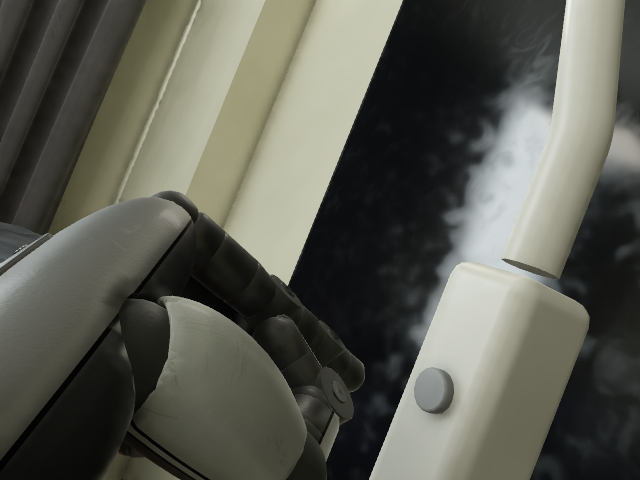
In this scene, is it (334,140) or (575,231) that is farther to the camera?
(334,140)

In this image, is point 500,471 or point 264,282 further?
point 500,471

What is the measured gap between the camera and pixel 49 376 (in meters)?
0.06

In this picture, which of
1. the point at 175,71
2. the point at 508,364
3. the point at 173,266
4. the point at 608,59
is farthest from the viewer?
the point at 175,71

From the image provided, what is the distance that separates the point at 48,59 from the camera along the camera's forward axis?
2128 mm

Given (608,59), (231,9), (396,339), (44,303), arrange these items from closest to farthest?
(44,303) < (608,59) < (396,339) < (231,9)

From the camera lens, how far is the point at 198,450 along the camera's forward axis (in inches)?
2.94

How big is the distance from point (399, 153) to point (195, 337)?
59.6 cm

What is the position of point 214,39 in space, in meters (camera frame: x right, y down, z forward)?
(-0.377, -0.716, 1.709)

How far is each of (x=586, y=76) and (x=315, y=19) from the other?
4.043 feet

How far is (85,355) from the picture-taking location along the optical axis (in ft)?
0.20

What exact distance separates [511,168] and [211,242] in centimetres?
42.2

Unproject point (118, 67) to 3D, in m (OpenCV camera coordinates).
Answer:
(-1.041, -0.891, 2.471)

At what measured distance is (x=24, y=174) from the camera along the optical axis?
2.25 m

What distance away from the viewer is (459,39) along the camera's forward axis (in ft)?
2.03

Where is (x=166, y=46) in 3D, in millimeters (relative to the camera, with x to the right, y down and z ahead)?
(-821, -1035, 2559)

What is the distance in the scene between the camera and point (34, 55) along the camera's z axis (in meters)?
2.19

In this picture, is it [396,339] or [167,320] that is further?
[396,339]

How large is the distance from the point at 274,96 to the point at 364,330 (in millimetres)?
924

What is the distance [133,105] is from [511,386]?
2.71m

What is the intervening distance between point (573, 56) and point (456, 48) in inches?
18.50

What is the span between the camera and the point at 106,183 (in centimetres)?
253.6

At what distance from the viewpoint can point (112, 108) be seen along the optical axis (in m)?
2.49
